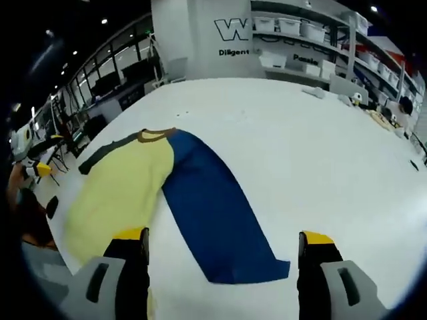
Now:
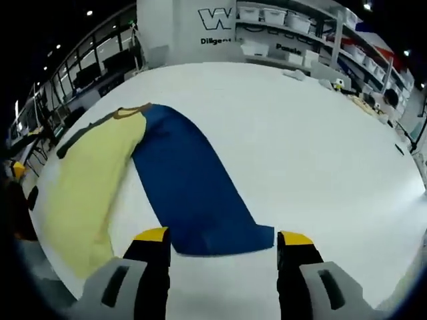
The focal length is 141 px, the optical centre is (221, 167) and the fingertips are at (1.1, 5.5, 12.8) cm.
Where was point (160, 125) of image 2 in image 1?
[188, 158]
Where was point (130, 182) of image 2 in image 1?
[161, 213]
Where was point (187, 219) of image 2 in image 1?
[216, 252]
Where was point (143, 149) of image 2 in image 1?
[172, 181]
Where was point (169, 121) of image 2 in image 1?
[197, 153]
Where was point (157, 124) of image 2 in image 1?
[186, 156]
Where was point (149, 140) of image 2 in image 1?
[178, 172]
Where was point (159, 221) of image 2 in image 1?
[192, 252]
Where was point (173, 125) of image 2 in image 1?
[201, 158]
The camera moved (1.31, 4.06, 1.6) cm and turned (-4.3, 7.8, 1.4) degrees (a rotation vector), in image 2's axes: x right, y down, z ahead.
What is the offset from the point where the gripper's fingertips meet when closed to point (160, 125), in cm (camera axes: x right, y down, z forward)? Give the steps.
In image 1: (188, 158)
Lens distortion: too large to triangulate
Estimated depth ≈ 25.0 cm
Right of the camera ≈ -11.9 cm
Down from the camera ≈ -8.1 cm
Offset = (right, down, depth) - fingertips = (-11.9, -8.1, 25.0) - (1.1, 5.5, 12.8) = (-13.0, -13.6, 12.2) cm
Would closing now pinch that exact spot? no
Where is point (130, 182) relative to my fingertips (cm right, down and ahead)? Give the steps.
In image 1: (161, 213)
Lens distortion: too large to triangulate
Estimated depth ≈ 18.2 cm
Right of the camera ≈ -13.8 cm
Down from the camera ≈ 2.3 cm
Offset = (right, down, depth) - fingertips = (-13.8, 2.3, 18.2) - (1.1, 5.5, 12.8) = (-14.9, -3.2, 5.4) cm
Would closing now pinch that exact spot? no
